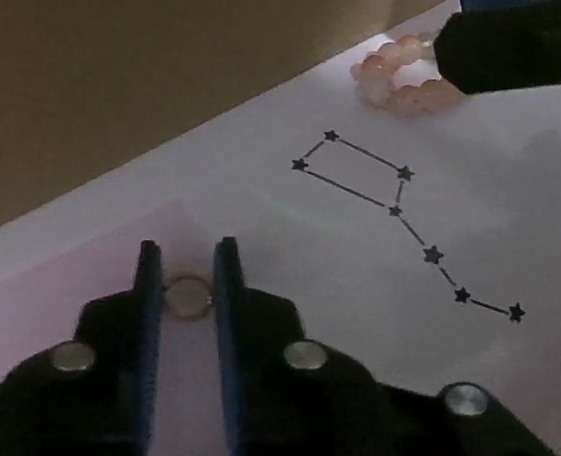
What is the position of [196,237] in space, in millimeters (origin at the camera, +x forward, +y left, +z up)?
(139, 22, -2)

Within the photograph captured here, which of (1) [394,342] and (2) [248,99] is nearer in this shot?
(1) [394,342]

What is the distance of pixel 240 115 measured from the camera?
162 millimetres

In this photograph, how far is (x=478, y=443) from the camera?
0.224 feet

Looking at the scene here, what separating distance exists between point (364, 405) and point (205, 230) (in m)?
0.077

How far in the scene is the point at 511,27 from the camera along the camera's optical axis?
0.099m

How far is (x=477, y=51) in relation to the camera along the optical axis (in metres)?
0.106

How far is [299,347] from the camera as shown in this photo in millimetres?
87

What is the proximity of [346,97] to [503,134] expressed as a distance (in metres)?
0.057

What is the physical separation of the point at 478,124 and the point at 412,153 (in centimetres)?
3.0

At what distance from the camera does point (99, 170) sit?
142 millimetres

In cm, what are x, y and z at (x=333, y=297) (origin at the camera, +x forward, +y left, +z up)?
(13.5, -1.4, -1.8)

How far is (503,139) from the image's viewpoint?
168 millimetres

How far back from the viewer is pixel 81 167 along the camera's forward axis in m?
0.135

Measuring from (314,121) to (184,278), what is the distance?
66mm

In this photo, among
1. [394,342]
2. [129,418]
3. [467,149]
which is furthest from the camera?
[467,149]

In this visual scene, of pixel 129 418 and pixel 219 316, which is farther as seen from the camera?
pixel 219 316
